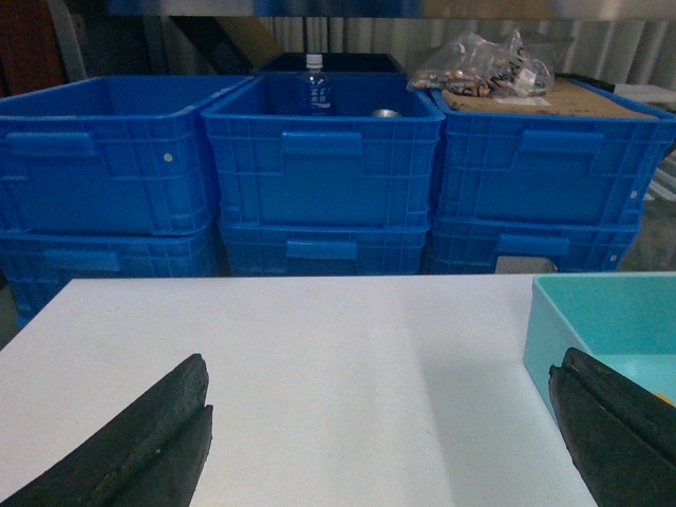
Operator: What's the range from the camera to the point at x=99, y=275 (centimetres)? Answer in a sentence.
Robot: The distance between the lens and the point at x=99, y=275 is 61.4cm.
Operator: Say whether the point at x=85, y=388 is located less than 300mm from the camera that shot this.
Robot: nope
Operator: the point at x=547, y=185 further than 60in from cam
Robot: nope
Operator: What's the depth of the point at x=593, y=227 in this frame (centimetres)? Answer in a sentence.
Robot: The estimated depth of the point at x=593, y=227 from the camera is 64.4cm.
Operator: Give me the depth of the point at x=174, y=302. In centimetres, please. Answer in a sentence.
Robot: The camera is separated from the point at x=174, y=302 by 54.6cm.
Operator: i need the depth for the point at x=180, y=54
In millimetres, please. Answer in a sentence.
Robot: From the lens, the point at x=180, y=54 is about 1289mm away.
